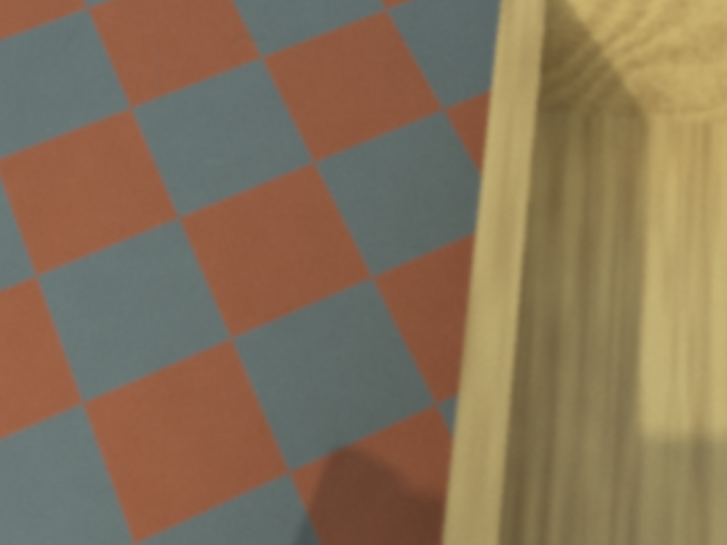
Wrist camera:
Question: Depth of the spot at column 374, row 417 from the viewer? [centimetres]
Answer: around 16.9 centimetres

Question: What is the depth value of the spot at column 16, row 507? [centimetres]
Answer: around 16.9 centimetres

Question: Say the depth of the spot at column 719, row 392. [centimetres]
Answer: around 16.1 centimetres

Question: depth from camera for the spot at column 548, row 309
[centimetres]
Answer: around 17.1 centimetres

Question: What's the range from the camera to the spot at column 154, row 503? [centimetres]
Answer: around 16.7 centimetres

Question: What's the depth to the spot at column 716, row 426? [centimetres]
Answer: around 15.8 centimetres

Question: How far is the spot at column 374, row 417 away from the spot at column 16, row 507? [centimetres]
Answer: around 5.8 centimetres

